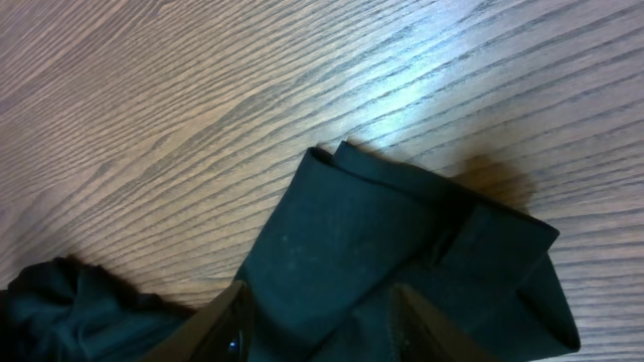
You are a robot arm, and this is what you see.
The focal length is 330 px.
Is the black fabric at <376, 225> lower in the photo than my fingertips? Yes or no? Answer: No
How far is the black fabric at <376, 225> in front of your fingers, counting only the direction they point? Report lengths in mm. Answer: 98 mm
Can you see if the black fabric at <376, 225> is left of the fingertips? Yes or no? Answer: No
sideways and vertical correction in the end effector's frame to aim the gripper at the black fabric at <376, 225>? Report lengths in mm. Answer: 35 mm right, 37 mm down
